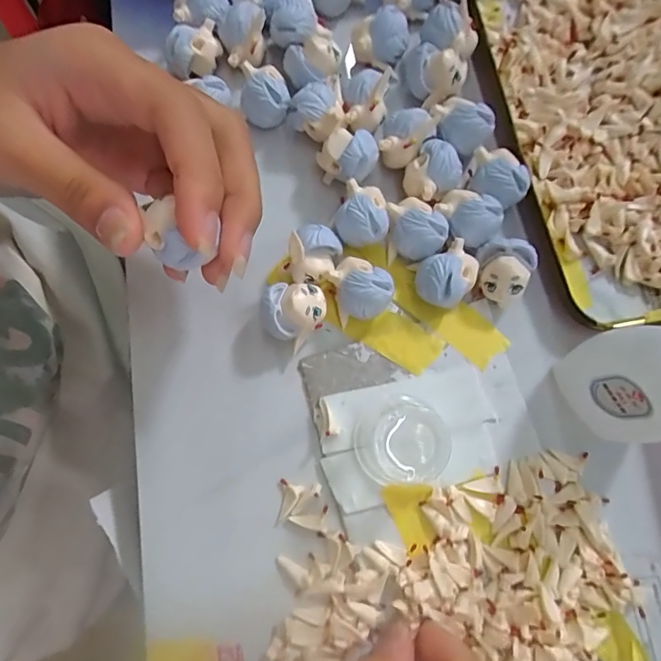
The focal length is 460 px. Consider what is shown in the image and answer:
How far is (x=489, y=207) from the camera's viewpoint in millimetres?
195

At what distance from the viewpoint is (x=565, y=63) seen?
22.4 centimetres

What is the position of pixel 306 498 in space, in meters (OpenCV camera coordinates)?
(-0.010, 0.069, 0.189)

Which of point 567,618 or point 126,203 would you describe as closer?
point 126,203

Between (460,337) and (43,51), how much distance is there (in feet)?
0.593

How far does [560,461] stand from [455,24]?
0.675 feet

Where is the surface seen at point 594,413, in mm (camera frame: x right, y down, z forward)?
(105, 33, 182)

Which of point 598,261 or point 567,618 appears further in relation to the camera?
point 598,261

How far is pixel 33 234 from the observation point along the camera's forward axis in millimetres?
301

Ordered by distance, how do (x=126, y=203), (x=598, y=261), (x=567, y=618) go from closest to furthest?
(x=126, y=203) → (x=567, y=618) → (x=598, y=261)

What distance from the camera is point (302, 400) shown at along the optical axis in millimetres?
201

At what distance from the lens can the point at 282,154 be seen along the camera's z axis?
22.8 cm

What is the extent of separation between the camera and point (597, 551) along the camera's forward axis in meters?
0.181

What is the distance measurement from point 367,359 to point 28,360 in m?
0.193

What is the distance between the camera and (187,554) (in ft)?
0.618

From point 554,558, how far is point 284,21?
0.267 m

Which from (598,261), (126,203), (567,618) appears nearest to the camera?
(126,203)

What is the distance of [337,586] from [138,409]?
0.365ft

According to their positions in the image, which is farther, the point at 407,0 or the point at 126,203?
the point at 407,0

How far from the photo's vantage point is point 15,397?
24.4cm

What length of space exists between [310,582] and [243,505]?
4.0 centimetres

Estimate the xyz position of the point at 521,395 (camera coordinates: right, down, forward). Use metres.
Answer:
(0.083, 0.028, 0.199)

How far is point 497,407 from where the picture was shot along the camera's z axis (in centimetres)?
19.6
